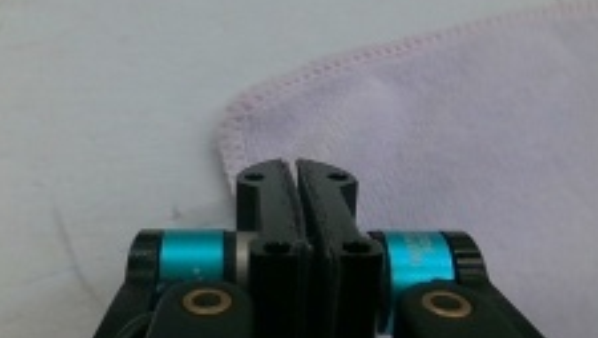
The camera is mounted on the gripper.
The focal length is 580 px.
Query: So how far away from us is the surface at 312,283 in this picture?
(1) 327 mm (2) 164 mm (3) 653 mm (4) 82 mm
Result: 4
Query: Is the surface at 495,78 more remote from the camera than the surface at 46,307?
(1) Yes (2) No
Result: 1
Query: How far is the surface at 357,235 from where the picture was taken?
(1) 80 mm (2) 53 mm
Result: 1
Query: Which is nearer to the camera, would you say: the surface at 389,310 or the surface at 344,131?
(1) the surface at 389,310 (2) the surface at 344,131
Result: 1
